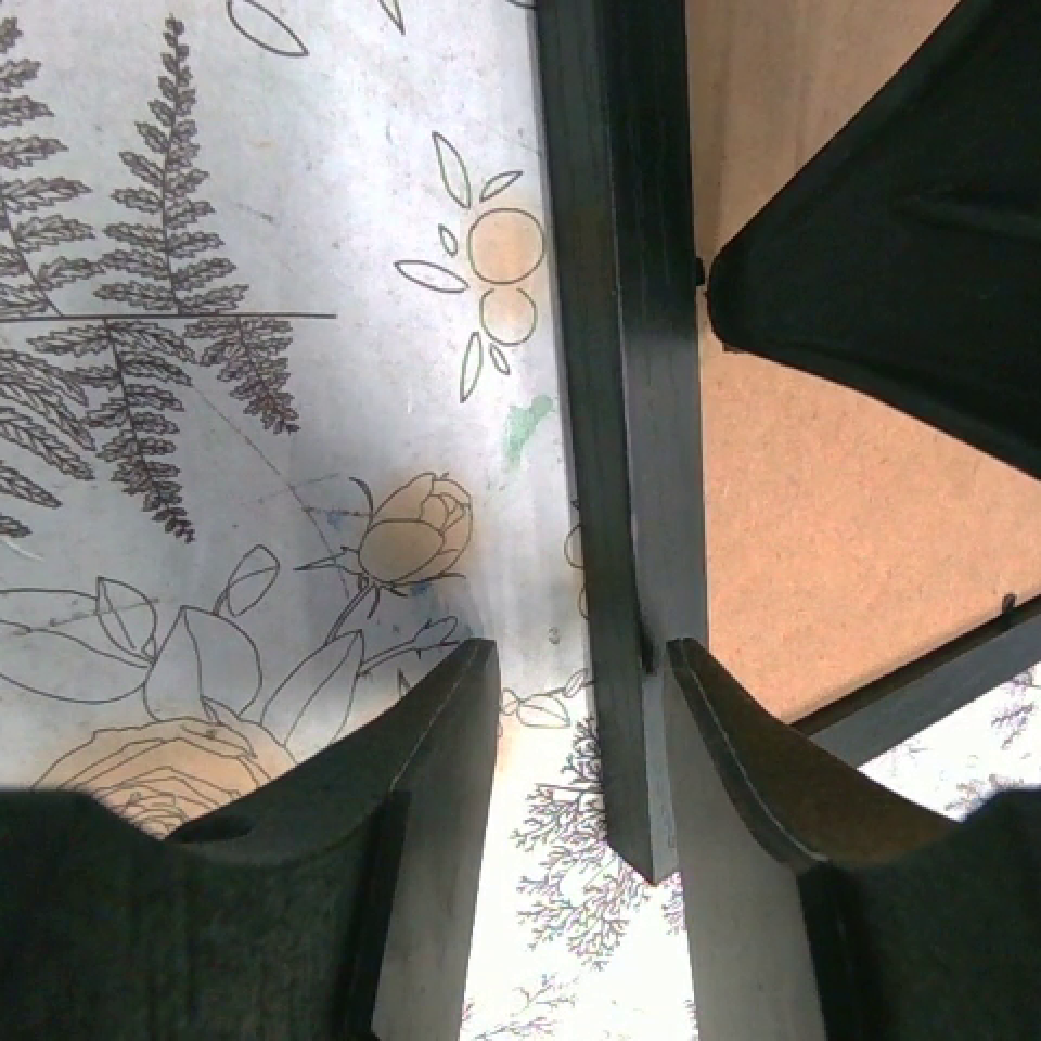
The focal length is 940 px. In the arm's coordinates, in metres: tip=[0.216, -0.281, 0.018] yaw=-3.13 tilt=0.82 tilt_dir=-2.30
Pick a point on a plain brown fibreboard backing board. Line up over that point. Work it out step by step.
Plain brown fibreboard backing board: pixel (879, 532)
Spot straight below the gripper: (542, 624)
Offset right in the image ≈ 0.078 m
Offset up in the image ≈ 0.004 m
Image right, in the arm's axes = (cos(yaw), sin(yaw)) = (cos(-3.13), sin(-3.13)) = (-1.000, -0.012)
Image up, in the arm's axes = (-sin(yaw), cos(yaw)) = (0.012, -1.000)
Move = offset right * image right + offset up * image up = 0.078 * (-1.000, -0.012) + 0.004 * (0.012, -1.000) = (-0.078, -0.005) m
New position = tip + move = (0.216, -0.281) + (-0.078, -0.005) = (0.138, -0.286) m
Distance to move = sqrt((-0.078)^2 + (-0.005)^2) = 0.078 m
Lined up before moving (within 0.02 m)? 0.078 >= 0.02, so no
